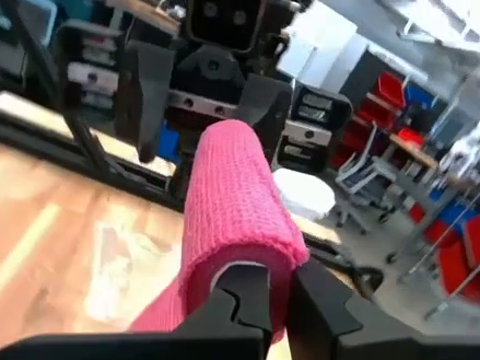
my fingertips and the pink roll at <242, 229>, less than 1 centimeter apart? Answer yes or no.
No.
